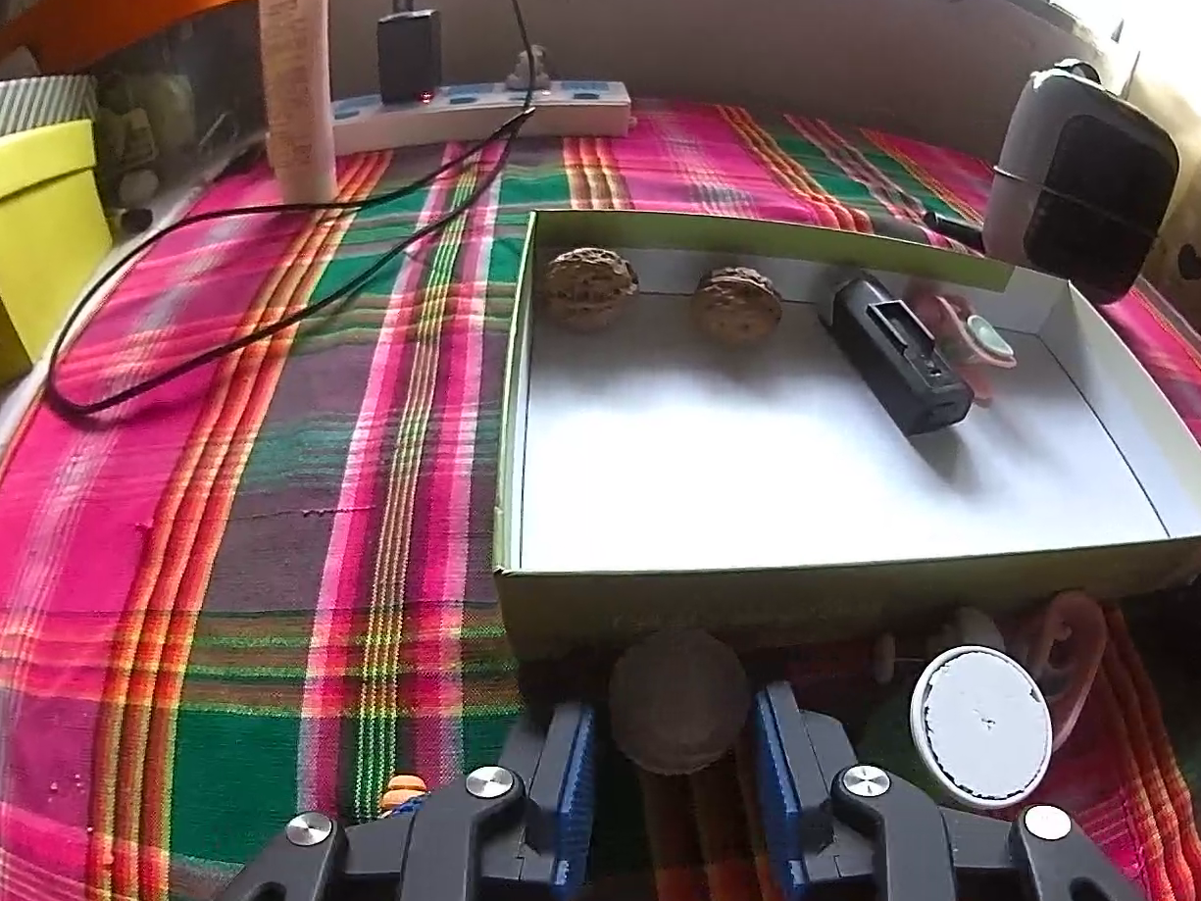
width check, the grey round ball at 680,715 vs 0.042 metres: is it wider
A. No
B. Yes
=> A
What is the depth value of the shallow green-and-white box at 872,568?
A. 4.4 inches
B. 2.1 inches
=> A
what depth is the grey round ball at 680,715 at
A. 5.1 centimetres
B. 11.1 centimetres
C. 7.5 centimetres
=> B
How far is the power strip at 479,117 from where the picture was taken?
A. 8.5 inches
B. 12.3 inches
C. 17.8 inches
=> B
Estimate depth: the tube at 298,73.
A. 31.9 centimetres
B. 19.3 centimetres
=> B
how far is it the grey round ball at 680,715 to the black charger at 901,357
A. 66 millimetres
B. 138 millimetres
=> B
